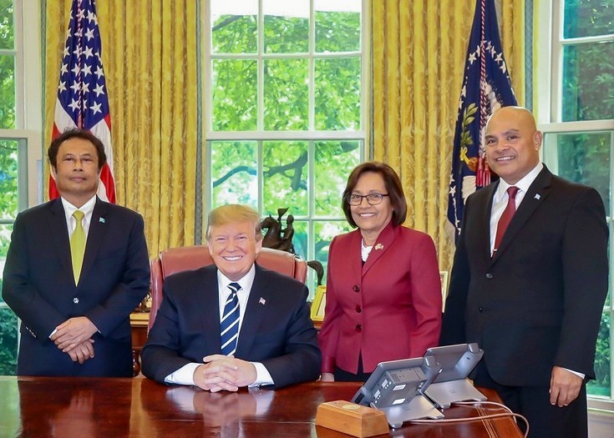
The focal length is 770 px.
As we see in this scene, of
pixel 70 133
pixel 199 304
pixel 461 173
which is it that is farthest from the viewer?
pixel 461 173

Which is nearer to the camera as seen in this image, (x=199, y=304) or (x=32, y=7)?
(x=199, y=304)

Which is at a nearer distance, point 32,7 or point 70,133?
point 70,133

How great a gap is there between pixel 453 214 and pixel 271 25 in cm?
181

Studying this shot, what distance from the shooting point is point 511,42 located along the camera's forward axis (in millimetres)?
4613

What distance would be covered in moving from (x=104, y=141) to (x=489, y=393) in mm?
3148

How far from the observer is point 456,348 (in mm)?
2164

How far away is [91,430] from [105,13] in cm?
363

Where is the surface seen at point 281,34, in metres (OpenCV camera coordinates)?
(-0.17, -1.24, 5.20)

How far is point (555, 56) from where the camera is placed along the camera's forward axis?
4.81m

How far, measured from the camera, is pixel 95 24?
4.82 meters

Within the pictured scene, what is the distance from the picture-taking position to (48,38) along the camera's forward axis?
5.02 meters

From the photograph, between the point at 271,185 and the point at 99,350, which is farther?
the point at 271,185

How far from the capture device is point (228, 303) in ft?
8.83

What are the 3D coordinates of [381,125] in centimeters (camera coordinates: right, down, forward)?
(46, -58, 483)

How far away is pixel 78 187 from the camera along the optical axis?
3.15 meters

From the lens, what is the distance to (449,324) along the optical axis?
2.98 m

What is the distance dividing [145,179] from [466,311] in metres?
2.73

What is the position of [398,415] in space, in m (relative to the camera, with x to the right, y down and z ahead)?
(0.24, 0.52, 2.06)

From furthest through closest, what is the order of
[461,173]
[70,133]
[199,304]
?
[461,173] > [70,133] > [199,304]

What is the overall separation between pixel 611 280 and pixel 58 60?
12.3 ft

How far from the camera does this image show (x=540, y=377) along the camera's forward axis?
2.69 metres

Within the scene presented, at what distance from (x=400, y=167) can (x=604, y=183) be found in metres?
1.24
